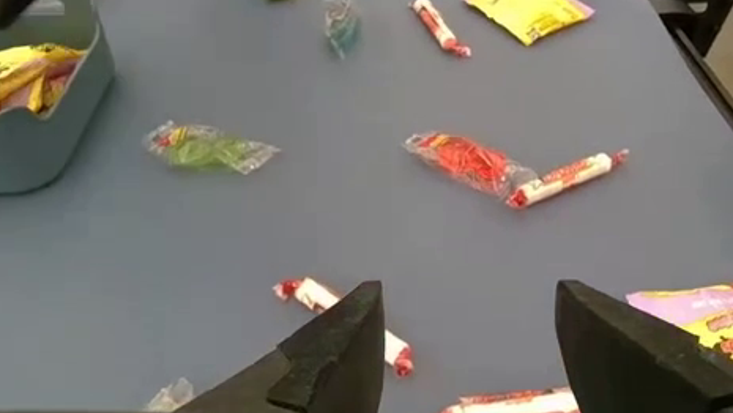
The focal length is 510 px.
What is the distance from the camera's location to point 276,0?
0.455 meters

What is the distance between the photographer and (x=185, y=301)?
267mm

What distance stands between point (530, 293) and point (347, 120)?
0.556 ft

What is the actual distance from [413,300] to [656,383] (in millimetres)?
196

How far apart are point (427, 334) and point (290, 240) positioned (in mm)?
94

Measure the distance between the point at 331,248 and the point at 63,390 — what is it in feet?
0.454

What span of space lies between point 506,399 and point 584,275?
0.280 ft

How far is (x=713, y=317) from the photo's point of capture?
0.222m

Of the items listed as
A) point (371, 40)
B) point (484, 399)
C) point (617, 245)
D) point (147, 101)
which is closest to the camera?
point (484, 399)

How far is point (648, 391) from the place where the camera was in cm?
6.5

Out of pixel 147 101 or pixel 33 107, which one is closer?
pixel 33 107

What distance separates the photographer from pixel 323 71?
15.20 inches

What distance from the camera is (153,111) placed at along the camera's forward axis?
368mm

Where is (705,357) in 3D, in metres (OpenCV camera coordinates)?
(0.047, 0.021, 0.065)

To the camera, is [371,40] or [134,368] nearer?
[134,368]

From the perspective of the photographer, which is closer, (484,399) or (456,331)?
(484,399)

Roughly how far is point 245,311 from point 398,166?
12.5cm

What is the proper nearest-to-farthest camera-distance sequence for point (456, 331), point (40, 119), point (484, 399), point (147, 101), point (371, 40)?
point (484, 399)
point (456, 331)
point (40, 119)
point (147, 101)
point (371, 40)

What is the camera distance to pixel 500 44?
39.8 centimetres

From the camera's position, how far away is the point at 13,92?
326 millimetres

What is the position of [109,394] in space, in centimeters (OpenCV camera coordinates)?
(-11.5, 8.5, 23.9)

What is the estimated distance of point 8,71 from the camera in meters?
0.328

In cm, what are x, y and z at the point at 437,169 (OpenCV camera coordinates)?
(4.5, -2.3, 31.5)
